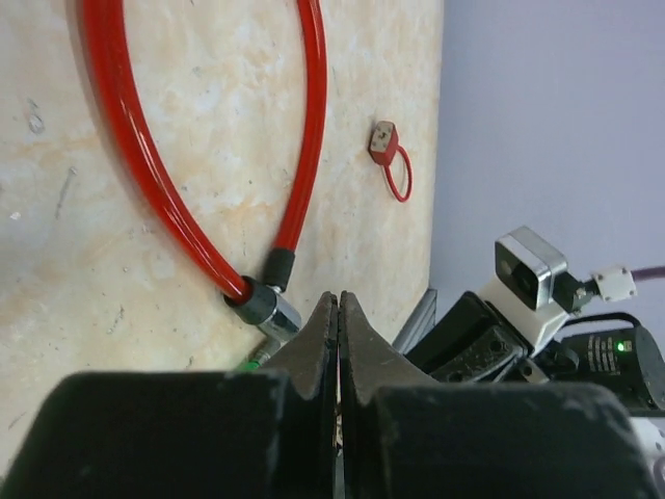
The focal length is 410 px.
What distance separates the point at (274, 165) from the camera?
[A] 25.7 cm
[B] 51.4 cm
[C] 12.9 cm
A
Identify whichever of the point at (501, 80) and the point at (122, 222) lies farther from the camera.
[A] the point at (501, 80)
[B] the point at (122, 222)
A
What's the additional depth of the point at (430, 193) compared with the point at (321, 57)?
[A] 78.4 cm
[B] 158.5 cm
[C] 38.8 cm
C
delta depth the point at (468, 74) vs the point at (405, 212)?
[A] 10.5 cm
[B] 5.8 cm
A
Any idea how far the point at (321, 57) is from the point at (274, 165)?
[A] 4.1 cm
[B] 8.6 cm
B
How far is the point at (122, 222) away from the point at (468, 74)?
[A] 63.0 cm
[B] 130.4 cm
A
Any idea how far the point at (430, 193) is from the point at (405, 212)?
[A] 22.1 cm
[B] 14.3 cm
[C] 9.2 cm
[D] 5.9 cm
B
